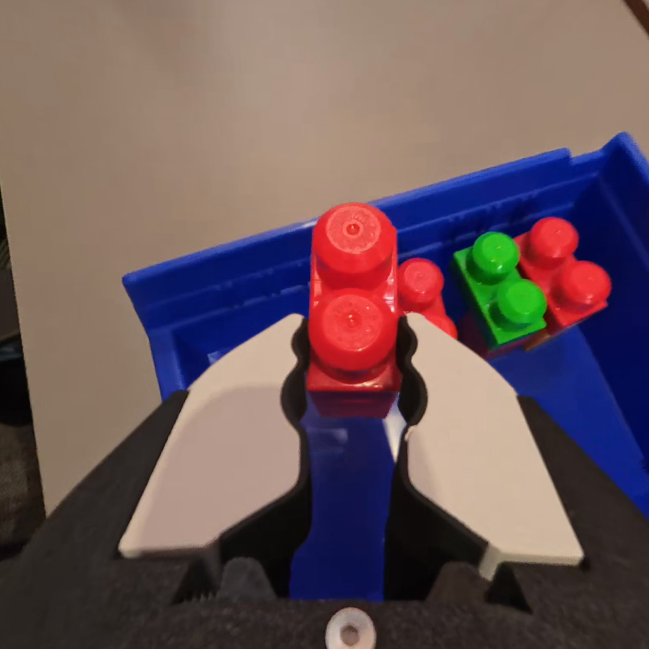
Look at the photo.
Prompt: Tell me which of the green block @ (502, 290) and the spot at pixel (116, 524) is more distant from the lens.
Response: green block @ (502, 290)

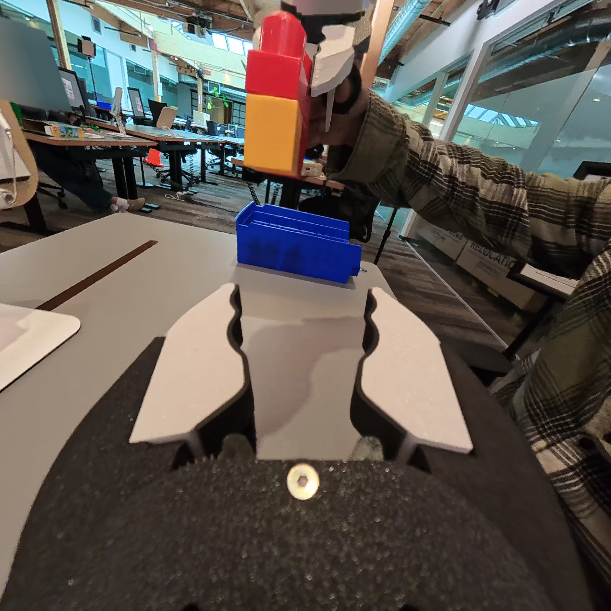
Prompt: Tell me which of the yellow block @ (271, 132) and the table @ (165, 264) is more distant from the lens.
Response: table

